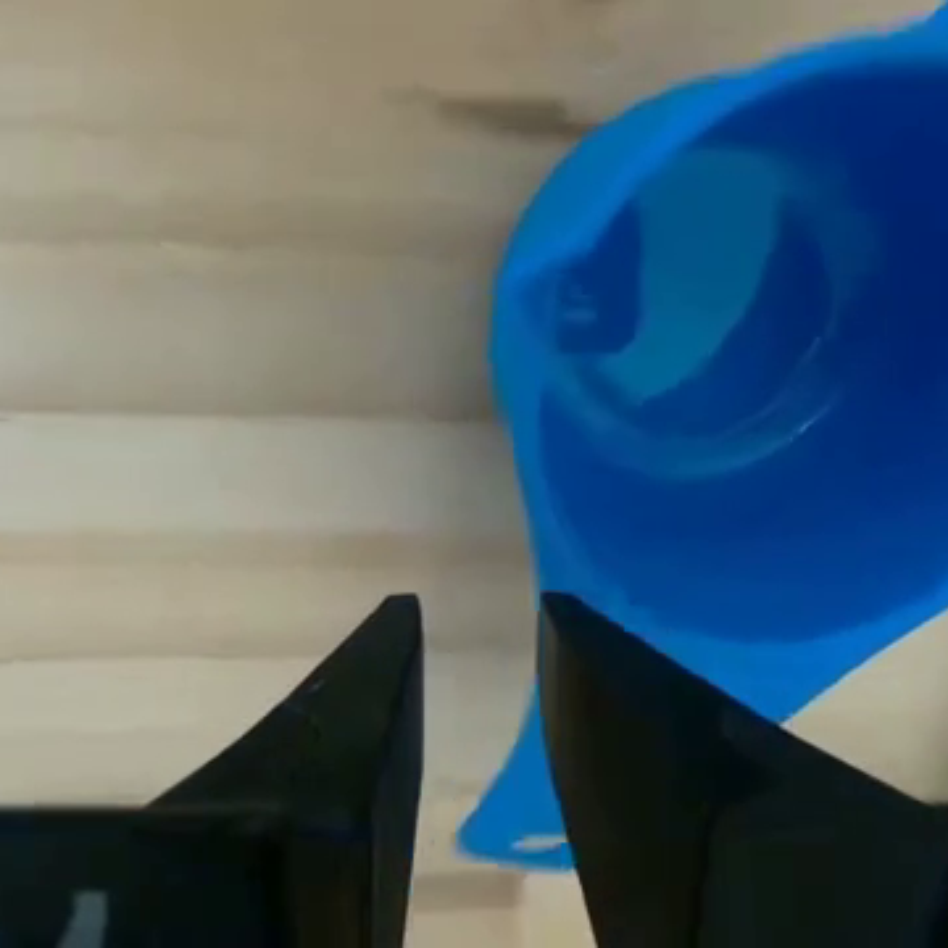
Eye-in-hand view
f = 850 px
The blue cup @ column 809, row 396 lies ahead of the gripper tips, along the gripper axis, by 5.5 centimetres.
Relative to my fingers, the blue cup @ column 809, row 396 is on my right.
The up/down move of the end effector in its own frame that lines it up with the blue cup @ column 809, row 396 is 1.5 centimetres up.
